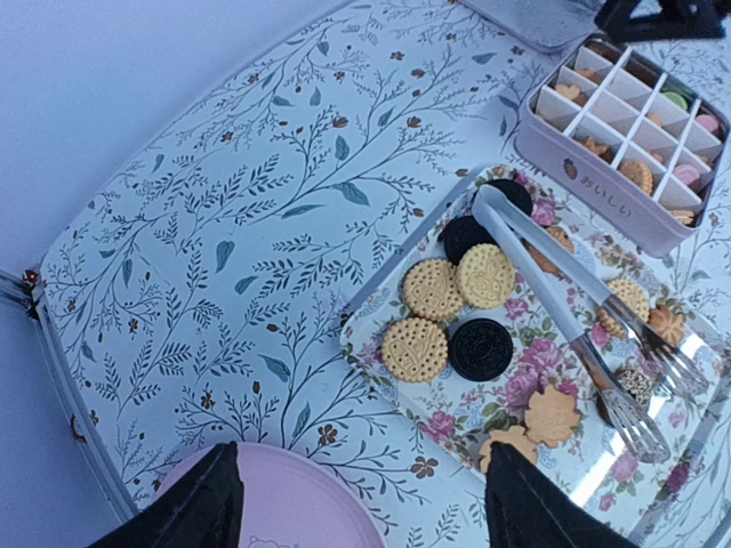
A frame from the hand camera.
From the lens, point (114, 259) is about 0.36 meters away.
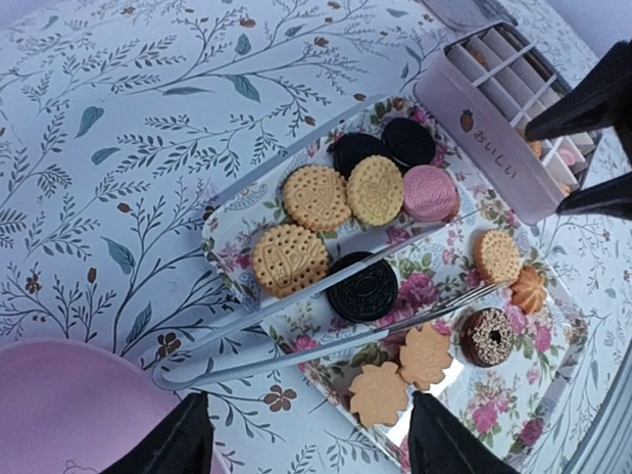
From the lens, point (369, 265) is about 0.22 meters away.
